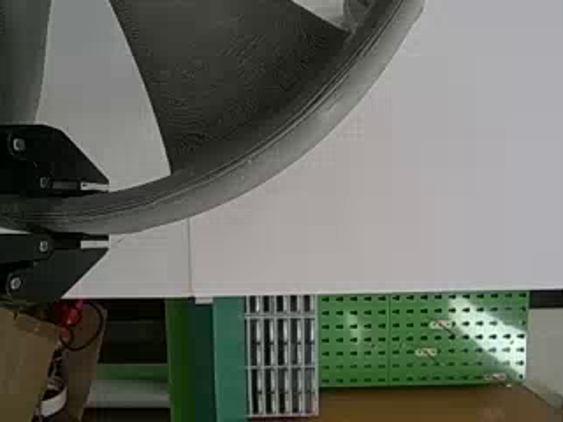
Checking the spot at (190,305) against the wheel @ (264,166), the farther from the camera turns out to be the spot at (190,305).
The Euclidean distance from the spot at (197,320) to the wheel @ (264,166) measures 36 centimetres.
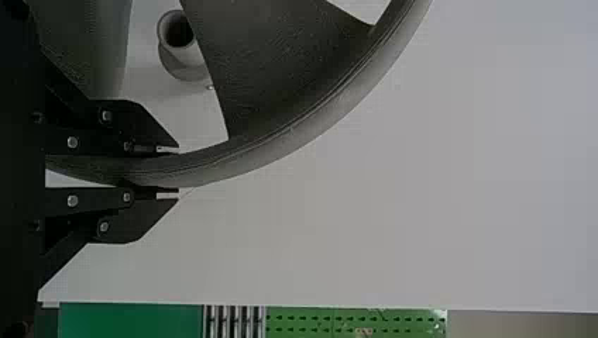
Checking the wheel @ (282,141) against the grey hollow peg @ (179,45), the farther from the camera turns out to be the grey hollow peg.
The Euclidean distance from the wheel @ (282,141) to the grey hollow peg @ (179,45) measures 22 centimetres.
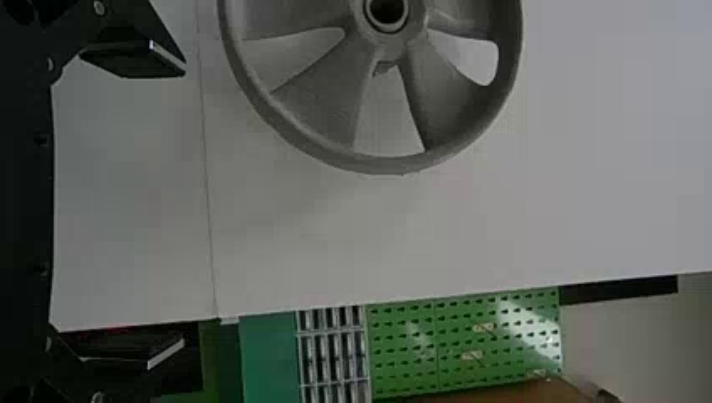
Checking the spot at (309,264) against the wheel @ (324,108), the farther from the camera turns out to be the spot at (309,264).
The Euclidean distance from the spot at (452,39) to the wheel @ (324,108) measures 21 centimetres.
